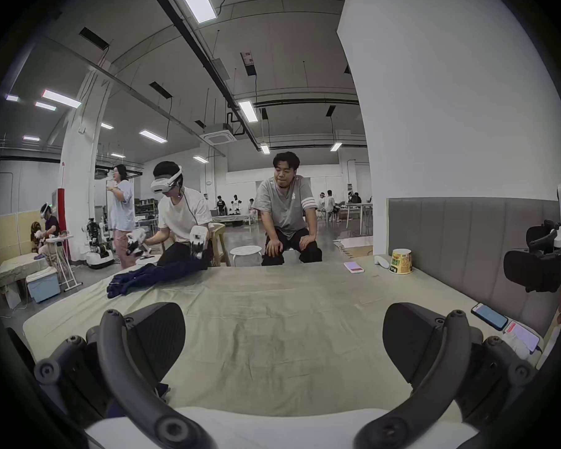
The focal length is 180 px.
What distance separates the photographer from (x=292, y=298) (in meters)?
0.658

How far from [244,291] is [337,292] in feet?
1.324

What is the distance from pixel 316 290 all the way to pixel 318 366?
1.306ft

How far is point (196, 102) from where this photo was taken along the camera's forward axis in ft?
16.878

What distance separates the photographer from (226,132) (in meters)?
4.931

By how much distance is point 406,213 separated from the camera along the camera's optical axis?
0.822 m

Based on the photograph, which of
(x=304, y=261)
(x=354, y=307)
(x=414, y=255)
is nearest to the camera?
(x=354, y=307)

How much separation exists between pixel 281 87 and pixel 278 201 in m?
5.685

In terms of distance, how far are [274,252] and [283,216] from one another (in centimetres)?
35.0

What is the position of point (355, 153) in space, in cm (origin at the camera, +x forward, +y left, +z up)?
(783.8, -375.4, 353.9)

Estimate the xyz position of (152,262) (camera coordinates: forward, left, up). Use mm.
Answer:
(1246, 1105, -331)

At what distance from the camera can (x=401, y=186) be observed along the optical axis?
99.9 centimetres

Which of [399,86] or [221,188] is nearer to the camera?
[399,86]

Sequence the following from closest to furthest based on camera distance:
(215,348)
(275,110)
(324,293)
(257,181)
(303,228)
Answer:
(215,348), (324,293), (303,228), (275,110), (257,181)

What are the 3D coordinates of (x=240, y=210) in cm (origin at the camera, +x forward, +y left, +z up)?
(827.2, 189.5, 65.6)

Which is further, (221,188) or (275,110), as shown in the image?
(221,188)

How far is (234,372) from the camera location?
1.016 feet

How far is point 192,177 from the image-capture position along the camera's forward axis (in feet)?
27.340

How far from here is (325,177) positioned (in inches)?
314.03

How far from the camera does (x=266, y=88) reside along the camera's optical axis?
4905 millimetres

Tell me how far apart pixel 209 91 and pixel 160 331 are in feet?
23.311

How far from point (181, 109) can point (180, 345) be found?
8.018m

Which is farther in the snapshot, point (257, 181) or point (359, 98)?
point (257, 181)
